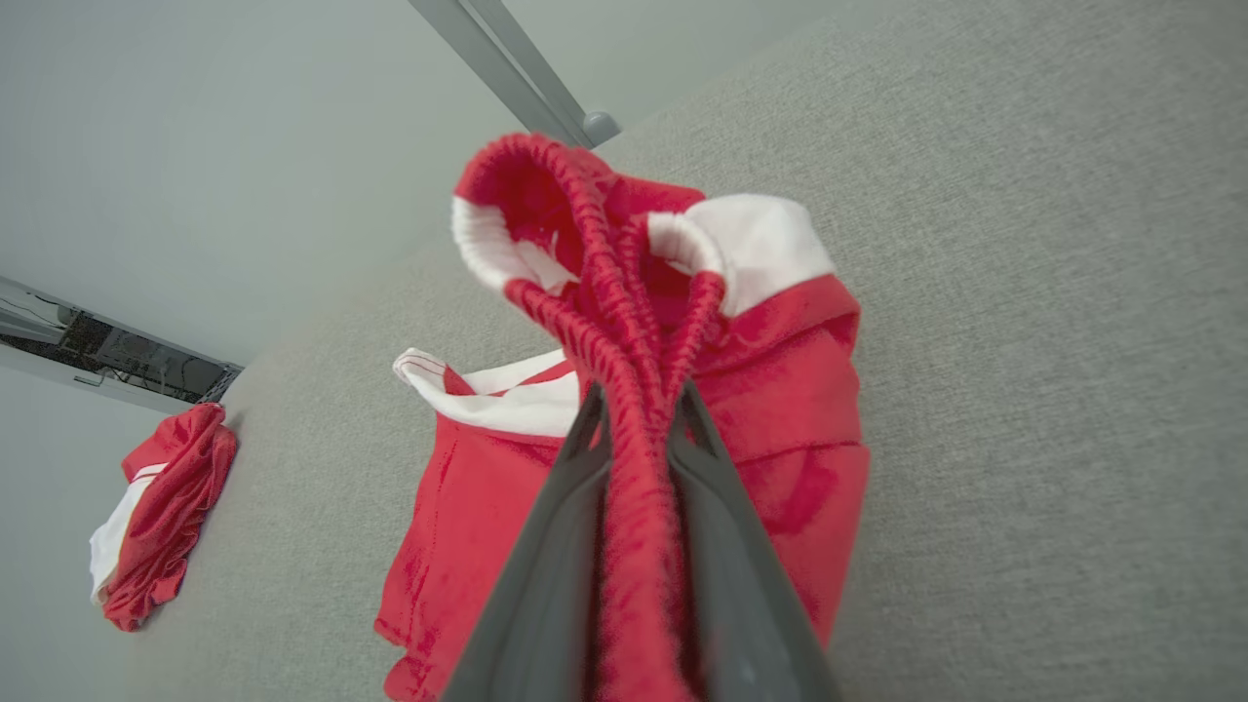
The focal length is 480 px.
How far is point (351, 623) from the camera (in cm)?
25.9
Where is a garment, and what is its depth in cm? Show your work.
Location: (175, 469)
Endpoints: (109, 619), (203, 404)
Apparent size = √((203 − 109)² + (619 − 404)²) = 235 px
Real size ≈ 20.4 cm
Depth = focal length × real size ÷ apparent size = 480 × 20.4 ÷ 235 = 41.7 cm
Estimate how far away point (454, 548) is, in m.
0.21
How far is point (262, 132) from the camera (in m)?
0.62
